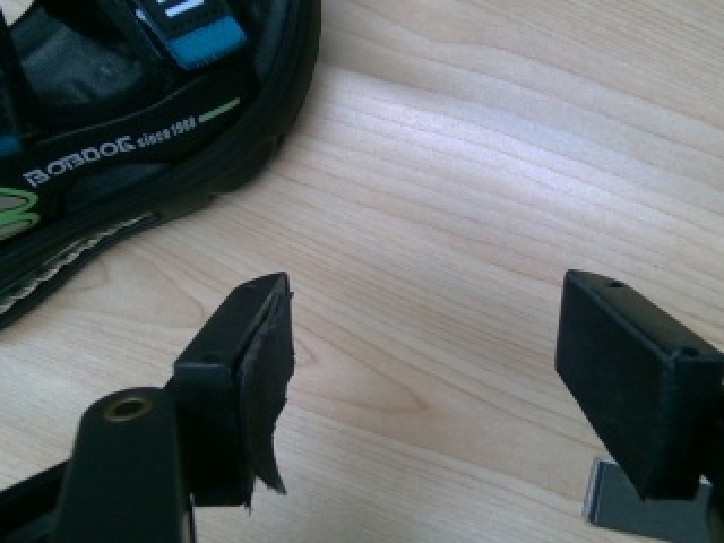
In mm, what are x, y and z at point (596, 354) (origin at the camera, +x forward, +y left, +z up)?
(86, -42, -15)

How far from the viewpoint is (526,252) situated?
16.6 centimetres

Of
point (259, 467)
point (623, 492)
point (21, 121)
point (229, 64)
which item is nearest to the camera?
point (259, 467)

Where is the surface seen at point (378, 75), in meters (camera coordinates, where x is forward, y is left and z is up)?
(0.175, -0.006, 0.070)

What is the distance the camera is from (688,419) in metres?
0.067

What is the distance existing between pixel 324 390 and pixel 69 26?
0.456ft

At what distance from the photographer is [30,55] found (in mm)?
153

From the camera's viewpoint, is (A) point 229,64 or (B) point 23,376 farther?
(B) point 23,376

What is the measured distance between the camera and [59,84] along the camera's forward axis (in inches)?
6.04

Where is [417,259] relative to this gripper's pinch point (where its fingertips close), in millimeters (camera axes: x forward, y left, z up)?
(56, -5, 13)

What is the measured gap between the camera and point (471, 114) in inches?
6.78

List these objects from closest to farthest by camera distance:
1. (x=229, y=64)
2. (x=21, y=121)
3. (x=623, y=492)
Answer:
(x=21, y=121) < (x=229, y=64) < (x=623, y=492)

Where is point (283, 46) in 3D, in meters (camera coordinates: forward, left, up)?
(0.147, 0.023, 0.067)

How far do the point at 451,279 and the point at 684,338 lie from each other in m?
0.099

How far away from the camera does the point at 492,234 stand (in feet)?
0.550

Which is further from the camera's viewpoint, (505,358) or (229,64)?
(505,358)

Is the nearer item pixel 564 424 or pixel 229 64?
pixel 229 64

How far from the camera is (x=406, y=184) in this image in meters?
0.171

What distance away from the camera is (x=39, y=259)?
15.1 cm

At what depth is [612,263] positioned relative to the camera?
0.165m

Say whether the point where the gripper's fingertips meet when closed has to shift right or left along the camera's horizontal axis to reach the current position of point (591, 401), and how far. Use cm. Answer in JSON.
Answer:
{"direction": "right", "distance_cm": 2.8}

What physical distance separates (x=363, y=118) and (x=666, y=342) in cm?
13.0

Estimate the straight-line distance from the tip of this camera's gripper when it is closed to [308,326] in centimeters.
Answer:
6.5

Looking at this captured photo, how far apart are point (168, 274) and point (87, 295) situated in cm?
2.9

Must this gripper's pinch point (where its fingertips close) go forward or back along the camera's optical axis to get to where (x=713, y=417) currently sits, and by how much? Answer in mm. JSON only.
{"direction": "back", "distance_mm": 45}

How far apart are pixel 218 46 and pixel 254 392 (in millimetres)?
93

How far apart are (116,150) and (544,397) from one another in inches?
5.82
